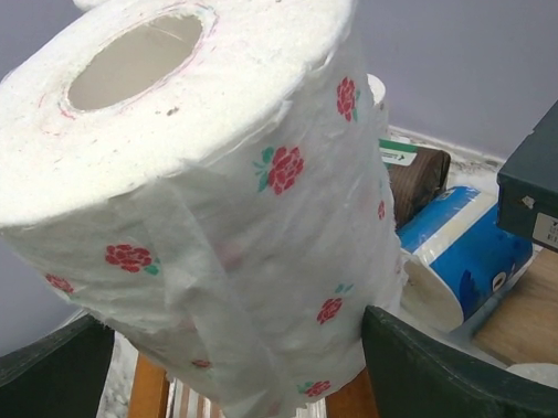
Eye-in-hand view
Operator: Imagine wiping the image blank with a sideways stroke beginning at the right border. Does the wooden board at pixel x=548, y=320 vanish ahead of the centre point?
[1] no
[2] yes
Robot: 2
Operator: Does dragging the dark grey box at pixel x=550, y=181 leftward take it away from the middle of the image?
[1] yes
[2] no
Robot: 2
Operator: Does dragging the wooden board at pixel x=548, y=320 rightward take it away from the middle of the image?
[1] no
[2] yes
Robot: 2
